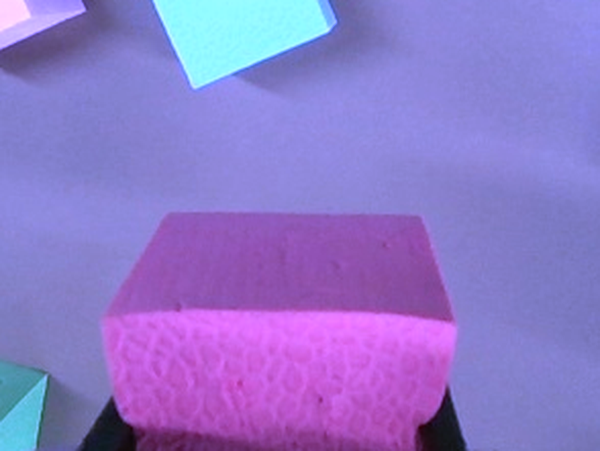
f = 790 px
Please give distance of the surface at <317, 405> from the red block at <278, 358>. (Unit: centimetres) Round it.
1 cm
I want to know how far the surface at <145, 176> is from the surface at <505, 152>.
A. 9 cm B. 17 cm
B
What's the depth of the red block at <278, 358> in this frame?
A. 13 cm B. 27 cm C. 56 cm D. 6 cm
A
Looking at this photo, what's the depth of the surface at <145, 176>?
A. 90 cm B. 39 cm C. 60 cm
B
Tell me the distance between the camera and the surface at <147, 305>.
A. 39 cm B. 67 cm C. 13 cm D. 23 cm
C
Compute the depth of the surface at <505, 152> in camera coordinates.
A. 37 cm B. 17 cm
A
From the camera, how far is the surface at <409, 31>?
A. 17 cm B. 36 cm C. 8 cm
B
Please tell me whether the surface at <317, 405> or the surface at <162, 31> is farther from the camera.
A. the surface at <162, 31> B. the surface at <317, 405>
A
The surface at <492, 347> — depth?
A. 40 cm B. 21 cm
A
